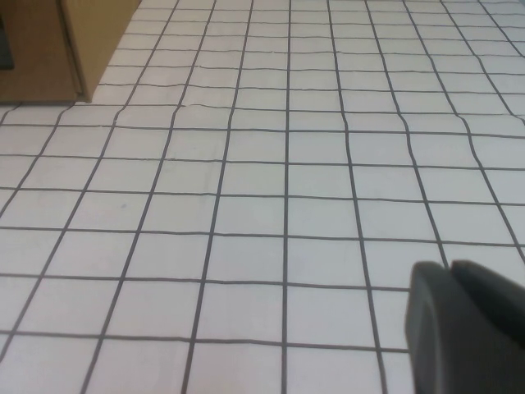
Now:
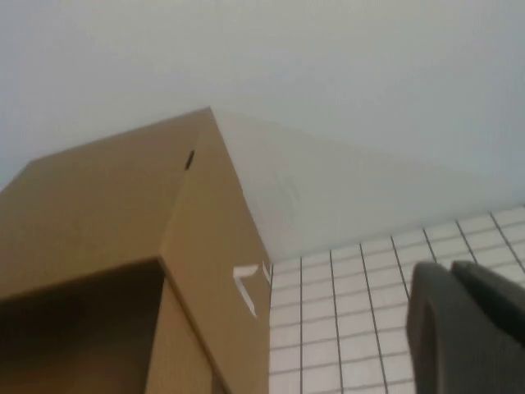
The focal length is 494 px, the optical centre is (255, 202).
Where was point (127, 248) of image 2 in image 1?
out of view
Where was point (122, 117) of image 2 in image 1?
out of view
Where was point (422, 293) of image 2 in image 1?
on the gripper
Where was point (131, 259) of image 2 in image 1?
out of view
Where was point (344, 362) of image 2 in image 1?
[202, 46]
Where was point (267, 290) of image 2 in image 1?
out of view
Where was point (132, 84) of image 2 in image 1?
out of view
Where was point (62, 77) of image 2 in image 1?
out of view
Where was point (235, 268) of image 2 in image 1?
out of view
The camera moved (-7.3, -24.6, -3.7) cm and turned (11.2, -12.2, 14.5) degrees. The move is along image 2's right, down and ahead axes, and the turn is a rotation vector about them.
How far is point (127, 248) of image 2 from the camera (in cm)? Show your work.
Same point in image 1: out of view, so can't triangulate
Estimated depth ≈ 40.2 cm
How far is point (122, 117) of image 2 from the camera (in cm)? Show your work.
Same point in image 1: out of view, so can't triangulate
Estimated depth ≈ 68.2 cm
